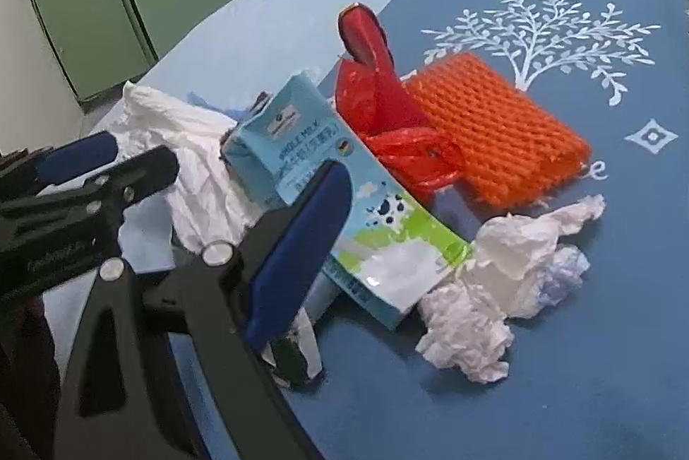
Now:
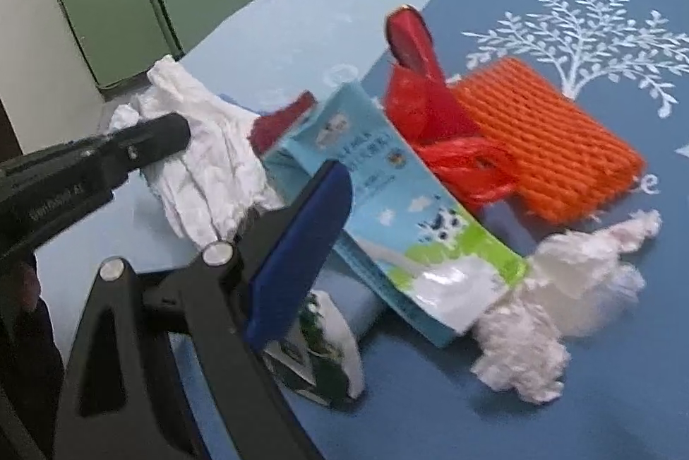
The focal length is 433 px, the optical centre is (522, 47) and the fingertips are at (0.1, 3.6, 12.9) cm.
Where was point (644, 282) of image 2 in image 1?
[588, 264]
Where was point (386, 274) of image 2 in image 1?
[337, 258]
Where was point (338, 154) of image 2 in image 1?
[290, 143]
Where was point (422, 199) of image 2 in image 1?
[369, 185]
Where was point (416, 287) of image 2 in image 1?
[364, 270]
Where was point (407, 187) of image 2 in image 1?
[355, 174]
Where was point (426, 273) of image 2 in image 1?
[373, 255]
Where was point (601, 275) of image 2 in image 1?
[540, 256]
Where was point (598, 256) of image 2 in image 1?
[537, 237]
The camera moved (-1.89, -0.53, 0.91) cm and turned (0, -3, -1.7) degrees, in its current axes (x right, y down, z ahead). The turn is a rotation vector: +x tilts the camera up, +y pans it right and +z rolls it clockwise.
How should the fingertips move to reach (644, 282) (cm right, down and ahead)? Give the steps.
Same point in image 1: (588, 264)
Lens distortion: too large to triangulate
Estimated depth ≈ 17.6 cm
Right of the camera ≈ 5.8 cm
Down from the camera ≈ 11.0 cm
From the fingertips = (right, down, depth) - fingertips = (5.8, 11.0, 17.6) - (0.1, 3.6, 12.9) = (5.7, 7.4, 4.7) cm
Between the fingers? no
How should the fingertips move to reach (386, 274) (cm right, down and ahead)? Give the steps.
Same point in image 1: (337, 258)
Lens distortion: too large to triangulate
Estimated depth ≈ 15.6 cm
Right of the camera ≈ -5.7 cm
Down from the camera ≈ 9.4 cm
From the fingertips = (right, down, depth) - fingertips = (-5.7, 9.4, 15.6) - (0.1, 3.6, 12.9) = (-5.8, 5.8, 2.7) cm
Between the fingers? no
